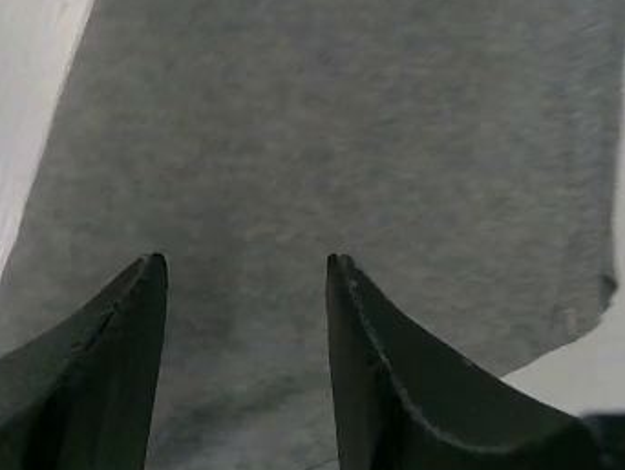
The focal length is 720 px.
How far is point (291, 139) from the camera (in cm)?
20.8
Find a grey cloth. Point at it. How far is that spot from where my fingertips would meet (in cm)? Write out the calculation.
Where the fingertips would meet: at (248, 262), depth ≈ 14.8 cm
Grey cloth: at (318, 70), depth ≈ 20.8 cm
Ahead = object depth - fingertip depth = 20.8 - 14.8 = 6.0 cm
Right of the fingertips ≈ 1.7 cm
Down from the fingertips ≈ -4.6 cm
Straight-line distance = √(ahead² + right² + down²) = √(6.0² + 1.7² + (-4.6)²) = 7.7 cm
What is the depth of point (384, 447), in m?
0.070
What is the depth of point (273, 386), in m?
0.216
